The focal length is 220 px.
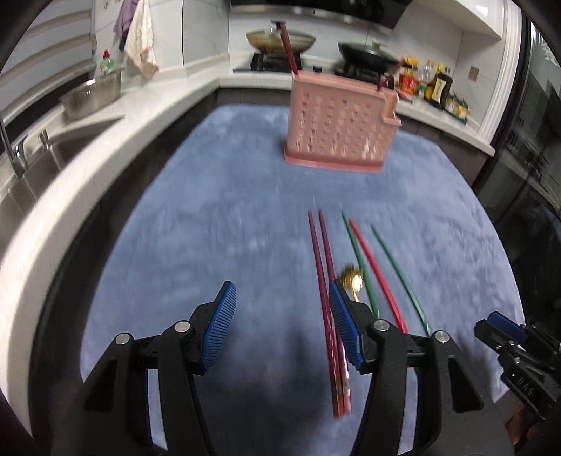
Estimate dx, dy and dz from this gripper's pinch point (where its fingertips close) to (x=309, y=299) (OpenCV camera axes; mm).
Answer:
(29, 37, 77)

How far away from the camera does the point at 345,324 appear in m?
0.088

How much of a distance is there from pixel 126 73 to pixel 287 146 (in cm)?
84.5

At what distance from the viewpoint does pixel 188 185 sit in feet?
0.987

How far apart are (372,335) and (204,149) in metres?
0.391

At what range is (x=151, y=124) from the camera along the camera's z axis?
1.084 feet

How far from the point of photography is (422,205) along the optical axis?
0.317 meters

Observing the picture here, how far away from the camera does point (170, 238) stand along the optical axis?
239mm

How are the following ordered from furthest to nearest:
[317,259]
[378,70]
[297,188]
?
[378,70] > [297,188] > [317,259]

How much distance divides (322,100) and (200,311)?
29.4 centimetres

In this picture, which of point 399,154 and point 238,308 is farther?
point 399,154

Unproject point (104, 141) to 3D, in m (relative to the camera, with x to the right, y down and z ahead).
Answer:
(-0.325, -0.159, 0.273)

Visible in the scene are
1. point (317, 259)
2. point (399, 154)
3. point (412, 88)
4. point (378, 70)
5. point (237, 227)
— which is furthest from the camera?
point (412, 88)

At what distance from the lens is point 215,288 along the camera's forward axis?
0.206m

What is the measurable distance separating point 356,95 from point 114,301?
40.5 centimetres

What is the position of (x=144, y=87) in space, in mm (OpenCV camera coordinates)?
(-516, -532, 564)

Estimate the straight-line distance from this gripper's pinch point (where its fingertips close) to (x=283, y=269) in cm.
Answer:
9.7

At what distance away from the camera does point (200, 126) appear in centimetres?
42.9

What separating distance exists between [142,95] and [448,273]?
34.16 inches

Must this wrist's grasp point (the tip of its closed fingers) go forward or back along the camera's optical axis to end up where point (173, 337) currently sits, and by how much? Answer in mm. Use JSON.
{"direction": "back", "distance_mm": 64}

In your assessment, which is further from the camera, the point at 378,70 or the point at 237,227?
the point at 378,70

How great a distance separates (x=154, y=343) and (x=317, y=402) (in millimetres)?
155

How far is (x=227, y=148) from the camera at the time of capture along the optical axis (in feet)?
1.212

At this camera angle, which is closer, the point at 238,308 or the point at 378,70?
the point at 238,308

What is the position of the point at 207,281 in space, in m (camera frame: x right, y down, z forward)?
(-0.076, 0.056, 0.210)

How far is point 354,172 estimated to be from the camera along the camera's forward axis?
13.84 inches

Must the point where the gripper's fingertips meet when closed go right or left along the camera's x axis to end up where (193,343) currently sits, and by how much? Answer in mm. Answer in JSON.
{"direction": "left", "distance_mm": 33}
